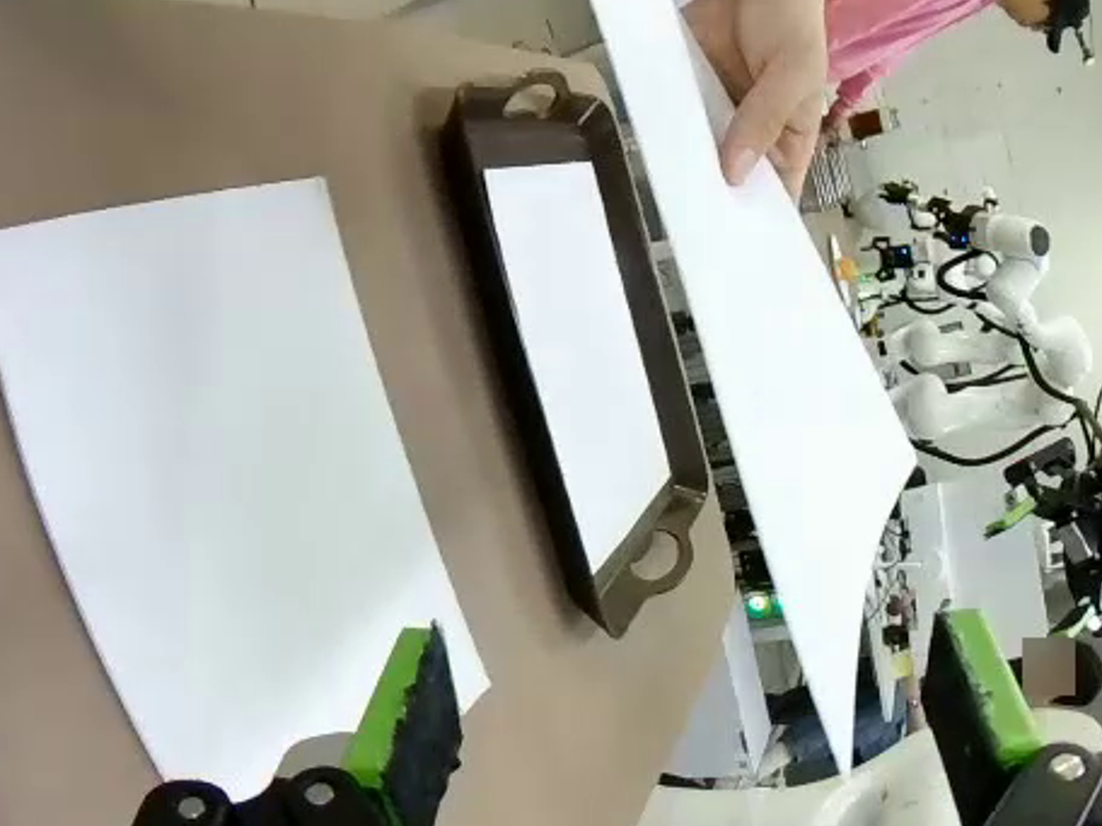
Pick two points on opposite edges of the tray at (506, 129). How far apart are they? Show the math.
True size ≈ 40.3 cm
Edges: (514, 86), (651, 597)
Apparent size = sqrt((651 - 514)^2 + (597 - 86)^2) = 529 px
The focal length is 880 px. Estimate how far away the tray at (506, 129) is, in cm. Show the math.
Depth = focal length * true size / apparent size = 880 * 40.3 / 529 = 67.0 cm
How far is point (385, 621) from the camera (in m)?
0.403
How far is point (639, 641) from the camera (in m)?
0.683
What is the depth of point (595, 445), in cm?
66.2
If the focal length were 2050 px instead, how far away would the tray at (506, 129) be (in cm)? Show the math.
Depth = focal length * true size / apparent size = 2050 * 40.3 / 529 = 156.2 cm
